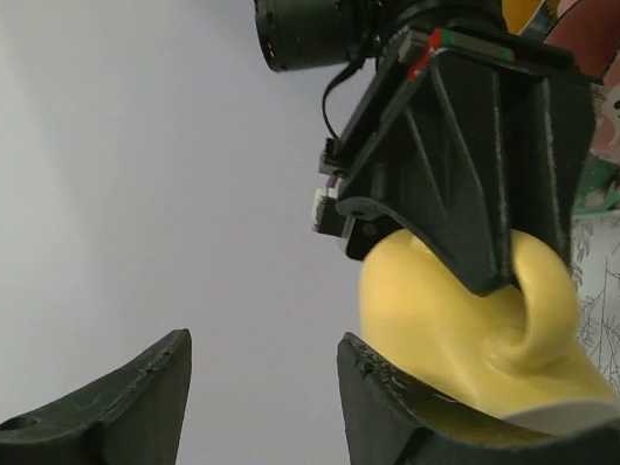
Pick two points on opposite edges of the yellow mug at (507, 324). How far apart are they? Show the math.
Real size ≈ 9.6 cm
Endpoints: (367, 254), (597, 369)
Size in the image = √((597 - 367)² + (369 - 254)²) = 257 px
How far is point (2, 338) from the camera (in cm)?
55.5
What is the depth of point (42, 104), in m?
0.57
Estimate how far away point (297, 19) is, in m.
0.23
